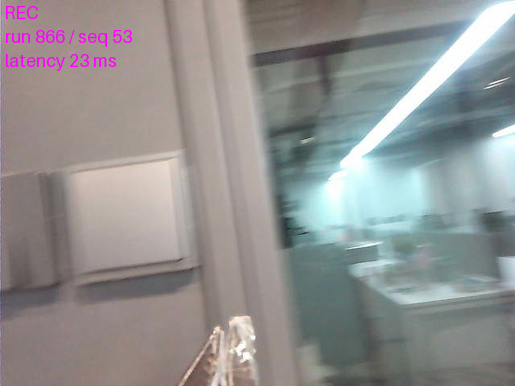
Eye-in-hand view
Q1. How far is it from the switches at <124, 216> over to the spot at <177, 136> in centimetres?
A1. It comes to 7.5cm.

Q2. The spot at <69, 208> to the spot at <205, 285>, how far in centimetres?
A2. 12.0cm

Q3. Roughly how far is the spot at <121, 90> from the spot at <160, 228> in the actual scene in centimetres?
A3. That's roughly 12.2cm.

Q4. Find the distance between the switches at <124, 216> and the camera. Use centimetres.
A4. About 27.6cm from the camera.

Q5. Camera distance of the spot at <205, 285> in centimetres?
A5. I'd estimate 28.0cm.

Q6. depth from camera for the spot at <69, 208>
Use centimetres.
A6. About 28.3cm.

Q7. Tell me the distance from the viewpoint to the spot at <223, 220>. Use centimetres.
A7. Around 28.2cm.

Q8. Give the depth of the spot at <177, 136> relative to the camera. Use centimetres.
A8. Around 29.6cm.

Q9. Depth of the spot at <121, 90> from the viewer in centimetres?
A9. 30.3cm or so.

